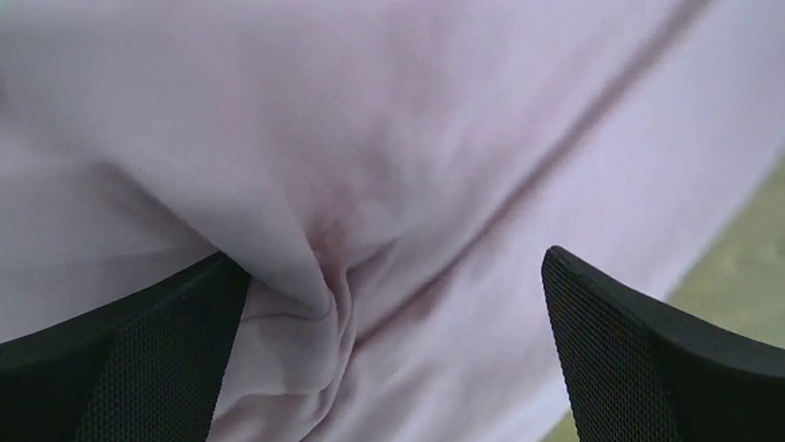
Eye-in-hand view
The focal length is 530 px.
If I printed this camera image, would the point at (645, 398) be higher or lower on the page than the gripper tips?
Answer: The point at (645, 398) is lower in the camera image.
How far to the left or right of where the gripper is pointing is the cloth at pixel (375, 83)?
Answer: About 0.005 m to the left, I think.
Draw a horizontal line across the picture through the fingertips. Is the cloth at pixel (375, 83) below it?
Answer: No.
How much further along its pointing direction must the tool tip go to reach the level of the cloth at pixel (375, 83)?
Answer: 0.045 m or so.
